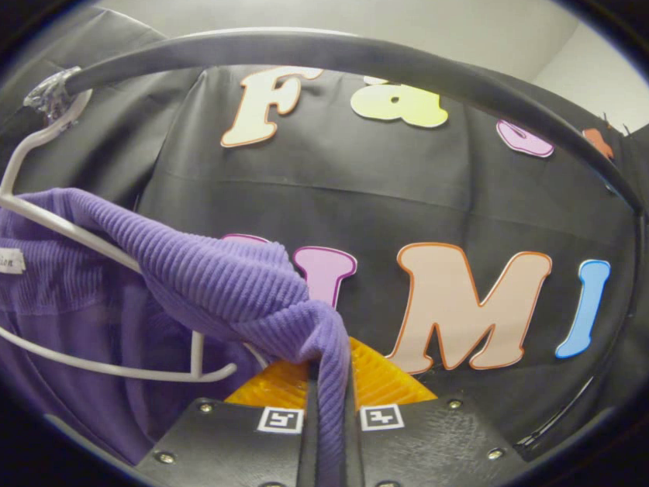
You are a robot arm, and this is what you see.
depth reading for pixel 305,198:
52.5 centimetres
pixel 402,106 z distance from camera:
50.9 centimetres
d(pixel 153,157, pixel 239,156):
30.1 centimetres
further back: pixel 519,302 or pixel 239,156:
pixel 239,156
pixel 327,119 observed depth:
54.4 centimetres
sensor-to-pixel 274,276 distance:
11.8 centimetres
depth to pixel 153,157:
57.7 centimetres
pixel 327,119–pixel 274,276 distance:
56.3 centimetres
